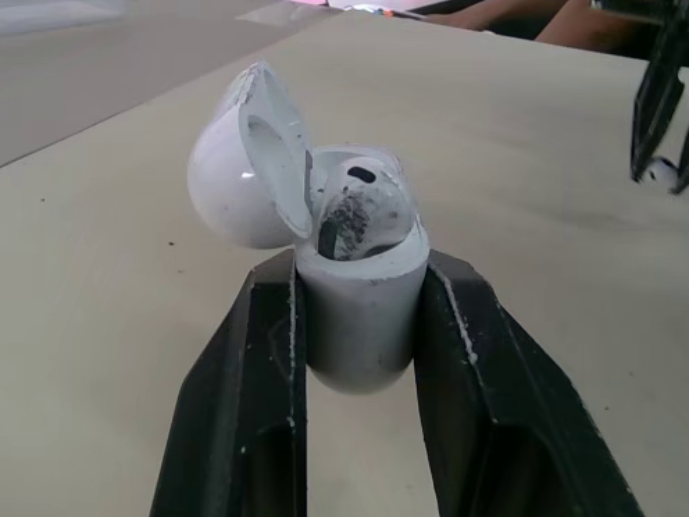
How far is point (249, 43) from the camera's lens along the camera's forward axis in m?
0.47

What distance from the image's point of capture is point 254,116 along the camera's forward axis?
0.07 metres

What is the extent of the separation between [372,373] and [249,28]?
19.73 inches

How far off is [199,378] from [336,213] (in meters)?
0.03

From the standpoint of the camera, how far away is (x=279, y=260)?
8.3 centimetres

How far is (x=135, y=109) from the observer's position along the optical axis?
1.110ft

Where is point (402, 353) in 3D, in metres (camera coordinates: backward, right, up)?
(-0.087, 0.009, -0.015)

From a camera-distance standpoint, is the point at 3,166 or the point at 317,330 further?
the point at 3,166

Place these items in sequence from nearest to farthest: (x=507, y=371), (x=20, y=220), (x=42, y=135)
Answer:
(x=507, y=371) → (x=20, y=220) → (x=42, y=135)

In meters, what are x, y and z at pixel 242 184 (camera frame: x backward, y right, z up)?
(-0.068, -0.013, 0.009)

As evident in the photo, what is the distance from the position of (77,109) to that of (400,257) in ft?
1.06

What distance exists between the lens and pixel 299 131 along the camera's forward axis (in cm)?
9.2

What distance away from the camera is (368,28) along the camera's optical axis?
552 mm

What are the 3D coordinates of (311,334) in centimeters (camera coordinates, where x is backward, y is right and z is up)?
(-8.3, -0.5, -1.1)

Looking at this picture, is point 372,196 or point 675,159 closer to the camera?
point 372,196

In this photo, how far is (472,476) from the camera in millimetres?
66

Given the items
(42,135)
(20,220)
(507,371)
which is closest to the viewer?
(507,371)

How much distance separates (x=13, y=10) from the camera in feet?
1.42

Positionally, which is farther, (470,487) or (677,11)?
(677,11)

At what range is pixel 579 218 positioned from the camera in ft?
0.90

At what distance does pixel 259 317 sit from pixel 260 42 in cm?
46.1

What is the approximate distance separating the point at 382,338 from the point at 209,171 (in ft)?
0.11

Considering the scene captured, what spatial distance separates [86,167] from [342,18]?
0.39 metres
